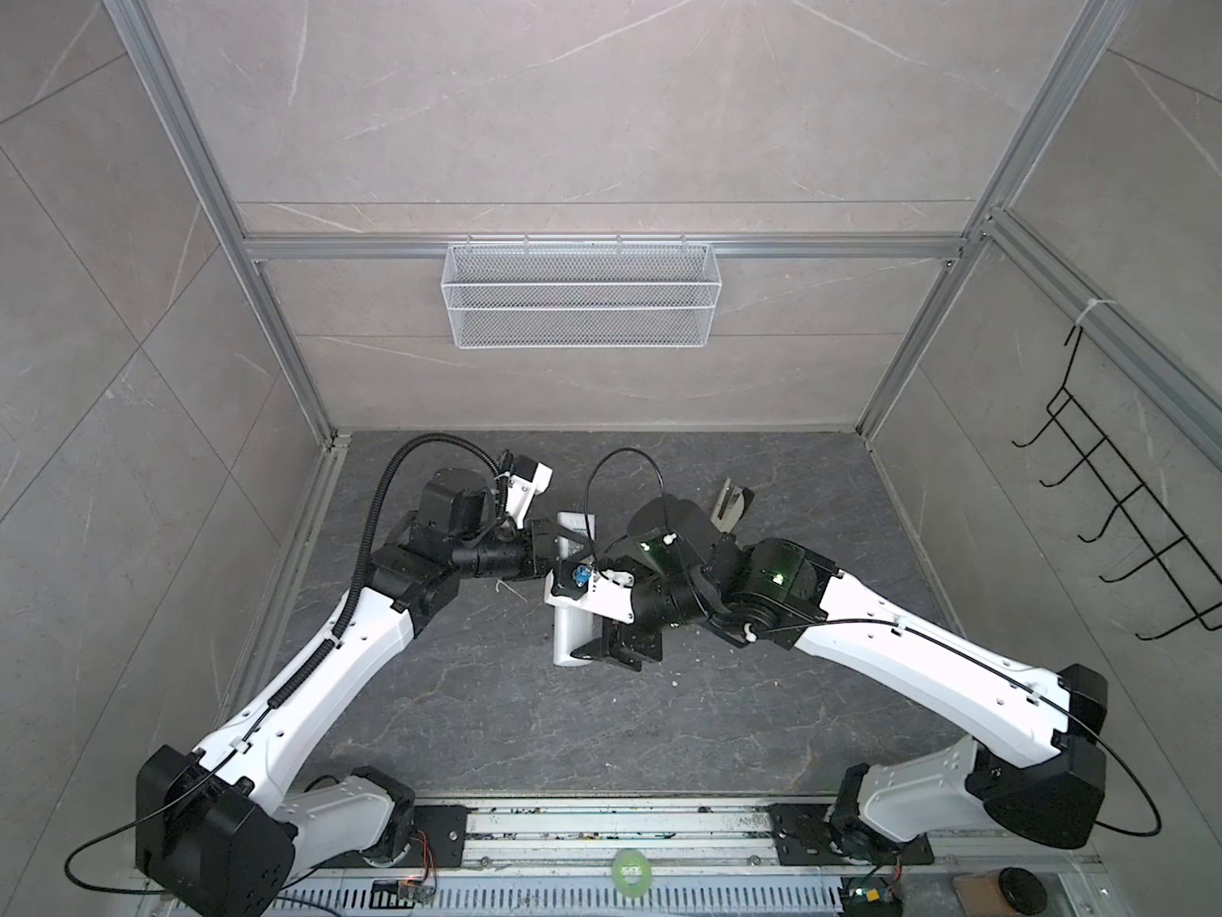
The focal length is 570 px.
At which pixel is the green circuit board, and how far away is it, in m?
(857, 897), 0.723 m
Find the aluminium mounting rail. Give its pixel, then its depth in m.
(550, 841), 0.760 m
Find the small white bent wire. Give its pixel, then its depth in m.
(497, 587), 0.988 m
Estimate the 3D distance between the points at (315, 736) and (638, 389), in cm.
89.0
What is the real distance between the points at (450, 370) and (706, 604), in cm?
81.1
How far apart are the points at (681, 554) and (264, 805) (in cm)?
37.4
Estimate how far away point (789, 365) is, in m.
1.142
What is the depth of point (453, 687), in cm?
88.4
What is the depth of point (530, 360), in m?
1.130
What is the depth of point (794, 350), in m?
1.105
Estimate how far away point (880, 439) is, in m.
1.255
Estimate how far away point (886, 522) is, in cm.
108.7
